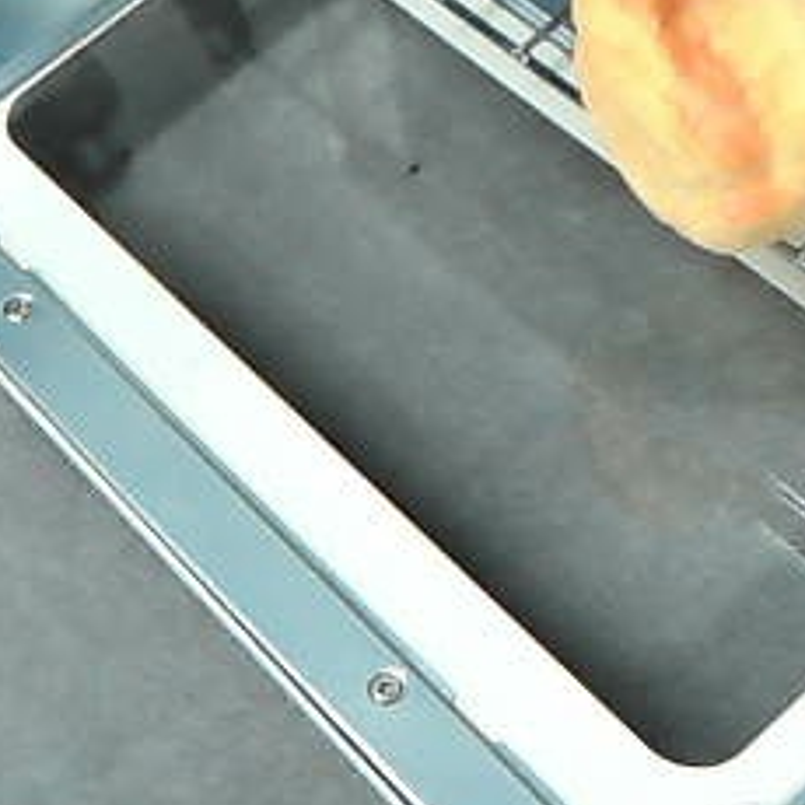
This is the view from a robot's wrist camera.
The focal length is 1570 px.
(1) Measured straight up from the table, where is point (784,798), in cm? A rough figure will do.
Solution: about 3 cm
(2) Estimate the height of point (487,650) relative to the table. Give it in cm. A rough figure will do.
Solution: about 4 cm
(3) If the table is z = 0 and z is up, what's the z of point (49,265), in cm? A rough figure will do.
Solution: about 4 cm
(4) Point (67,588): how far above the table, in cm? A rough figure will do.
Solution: about 0 cm
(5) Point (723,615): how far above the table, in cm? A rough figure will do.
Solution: about 0 cm
